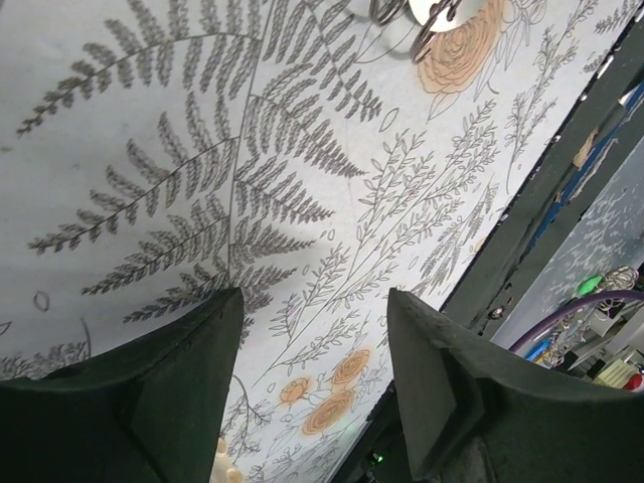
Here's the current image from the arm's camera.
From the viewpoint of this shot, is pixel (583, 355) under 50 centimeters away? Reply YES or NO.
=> NO
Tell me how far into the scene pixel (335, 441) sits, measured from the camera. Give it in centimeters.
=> 30.3 centimeters
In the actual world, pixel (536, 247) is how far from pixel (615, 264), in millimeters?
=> 306 millimeters
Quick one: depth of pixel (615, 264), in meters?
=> 0.529 meters
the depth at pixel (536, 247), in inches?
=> 12.0 inches
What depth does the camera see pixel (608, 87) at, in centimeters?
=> 23.1 centimeters
